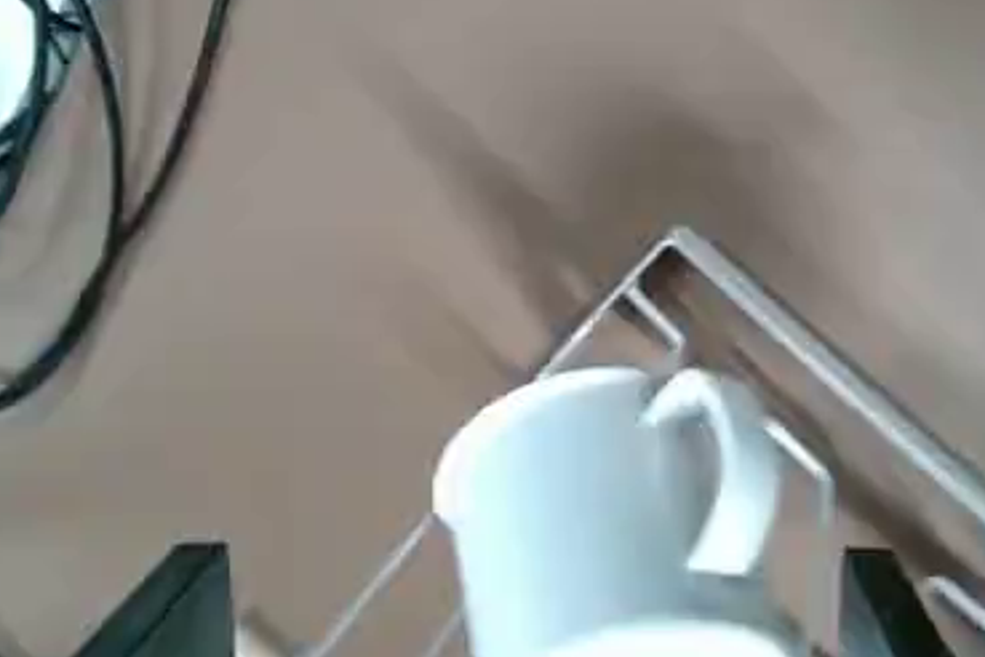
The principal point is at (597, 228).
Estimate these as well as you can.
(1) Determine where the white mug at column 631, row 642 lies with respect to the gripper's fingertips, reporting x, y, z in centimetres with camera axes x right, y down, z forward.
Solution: (1.5, 2.6, 3.4)
